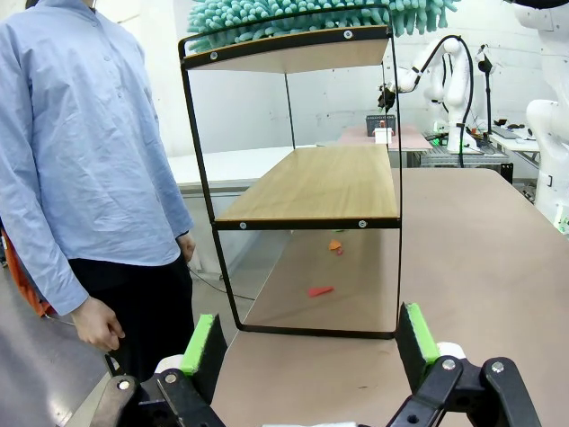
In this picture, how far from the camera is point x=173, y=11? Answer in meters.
About 1.595 meters
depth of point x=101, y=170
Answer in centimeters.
About 48.0 centimeters
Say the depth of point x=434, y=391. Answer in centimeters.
About 7.7 centimeters
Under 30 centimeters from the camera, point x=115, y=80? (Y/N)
N
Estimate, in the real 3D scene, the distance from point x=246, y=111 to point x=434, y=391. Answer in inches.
About 107.8 inches
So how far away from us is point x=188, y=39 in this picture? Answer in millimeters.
About 293 millimeters
